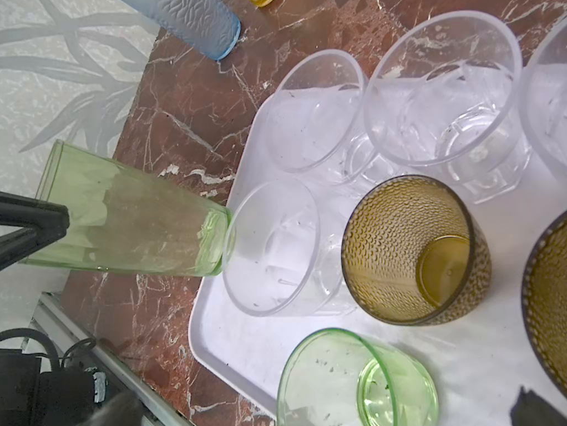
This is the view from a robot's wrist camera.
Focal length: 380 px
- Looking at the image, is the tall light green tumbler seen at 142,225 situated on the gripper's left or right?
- Left.
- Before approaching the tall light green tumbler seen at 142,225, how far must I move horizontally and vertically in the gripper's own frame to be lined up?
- 13.0 cm to the left; 5.5 cm down.
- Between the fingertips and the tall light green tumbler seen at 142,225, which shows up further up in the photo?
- The tall light green tumbler seen at 142,225.
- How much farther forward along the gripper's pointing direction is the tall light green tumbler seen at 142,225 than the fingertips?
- Around 17.9 cm.
